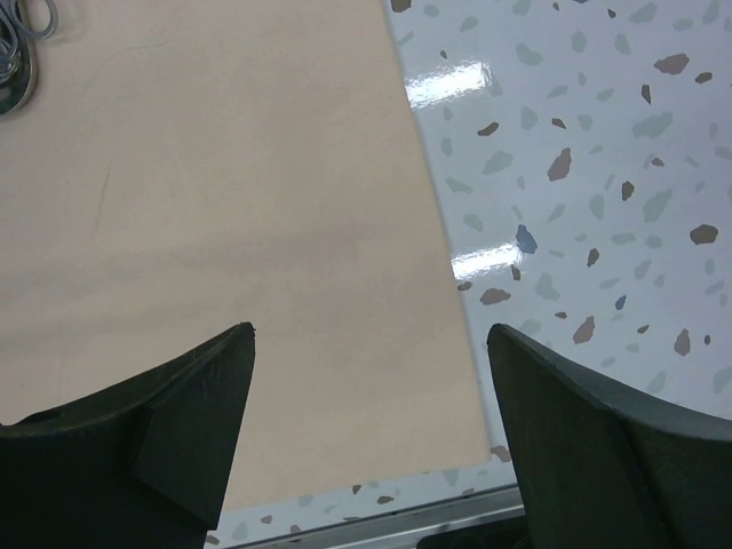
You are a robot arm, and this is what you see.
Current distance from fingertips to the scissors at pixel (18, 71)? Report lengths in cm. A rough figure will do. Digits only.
28
